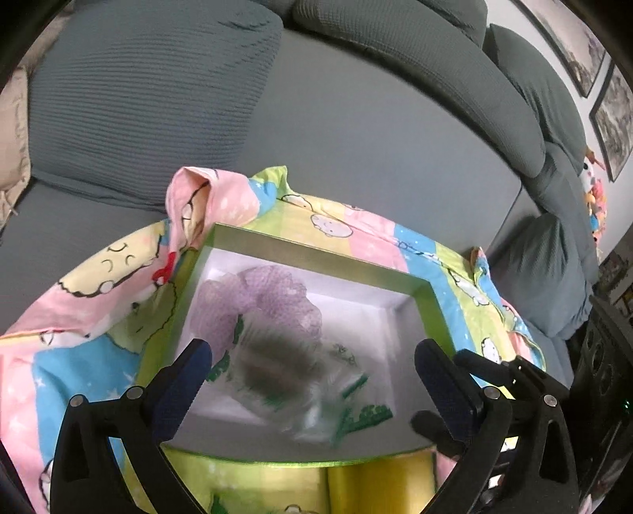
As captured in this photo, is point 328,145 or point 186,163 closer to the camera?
point 186,163

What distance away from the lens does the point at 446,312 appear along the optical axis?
392 millimetres

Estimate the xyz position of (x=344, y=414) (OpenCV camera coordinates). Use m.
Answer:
(0.025, 0.116, 0.171)

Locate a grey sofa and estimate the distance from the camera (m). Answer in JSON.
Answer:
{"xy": [356, 119], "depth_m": 0.404}

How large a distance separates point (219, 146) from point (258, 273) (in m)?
0.184

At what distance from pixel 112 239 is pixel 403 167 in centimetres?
53.7

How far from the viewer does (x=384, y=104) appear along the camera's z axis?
0.387 m

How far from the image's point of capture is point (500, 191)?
0.501 meters

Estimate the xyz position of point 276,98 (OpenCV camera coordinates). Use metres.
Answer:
(-0.069, -0.318, 0.367)

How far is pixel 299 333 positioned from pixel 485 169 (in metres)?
0.605

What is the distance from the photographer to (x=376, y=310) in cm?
32.8

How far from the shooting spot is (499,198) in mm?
514

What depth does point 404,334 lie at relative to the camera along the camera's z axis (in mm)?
314

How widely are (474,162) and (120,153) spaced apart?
2.276ft

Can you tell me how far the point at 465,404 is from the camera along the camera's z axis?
6.2 cm

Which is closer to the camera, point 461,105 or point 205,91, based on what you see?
point 205,91

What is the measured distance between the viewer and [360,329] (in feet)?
0.976

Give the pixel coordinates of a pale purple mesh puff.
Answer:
(257, 301)

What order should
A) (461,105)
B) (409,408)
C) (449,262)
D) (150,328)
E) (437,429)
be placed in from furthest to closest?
1. (449,262)
2. (461,105)
3. (409,408)
4. (150,328)
5. (437,429)
